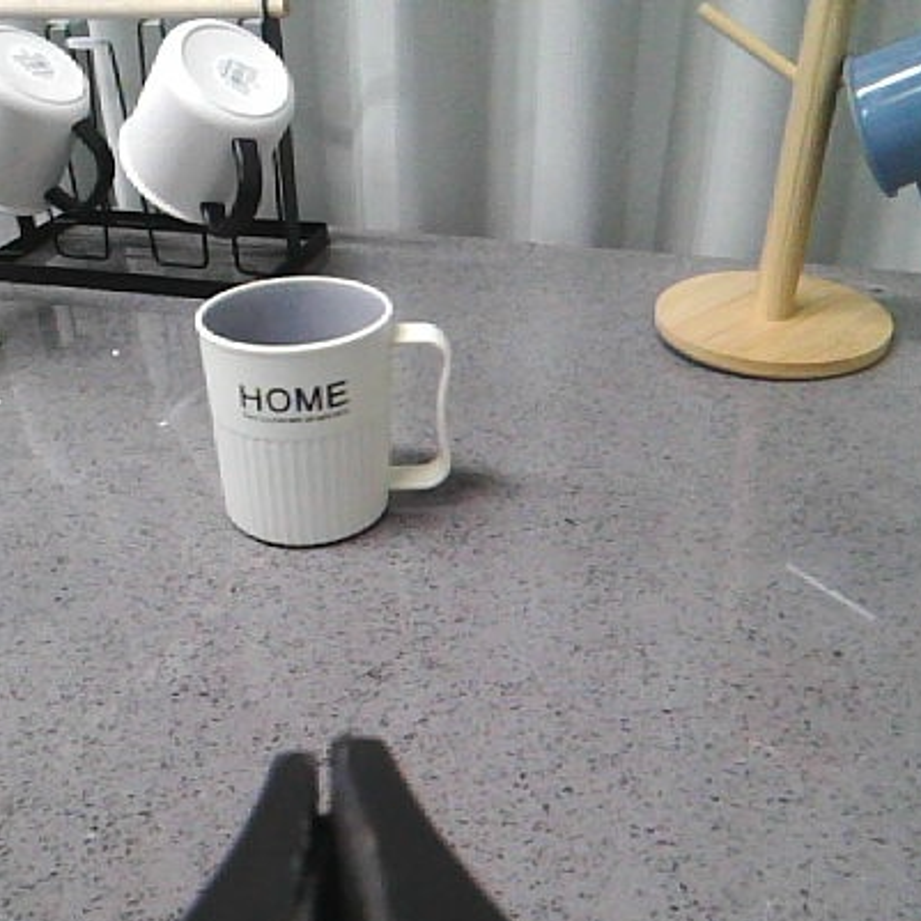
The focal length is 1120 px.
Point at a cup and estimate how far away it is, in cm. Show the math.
Location: (288, 471)
Edge pixels: (312, 277), (355, 533)
Span in pixels = sqrt((355 - 312)^2 + (533 - 277)^2) = 260 px
True span: about 10.9 cm
Depth = focal length * true span / span in pixels = 1120 * 10.9 / 260 = 47.0 cm
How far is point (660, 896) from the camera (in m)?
0.31
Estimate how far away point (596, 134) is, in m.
0.73
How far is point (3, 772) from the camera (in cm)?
37.7
